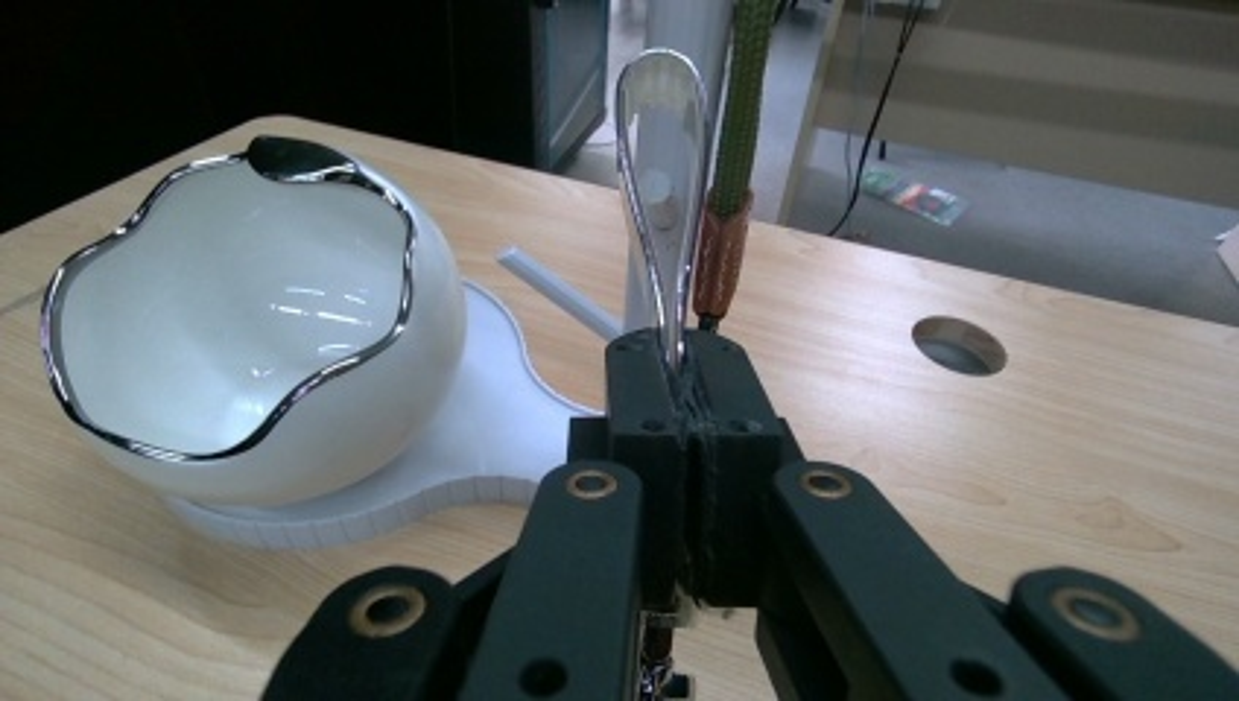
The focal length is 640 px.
Measured across, the white bowl comes to 12.0 centimetres.
By my estimate, the white bowl is 26.5 centimetres from the camera.
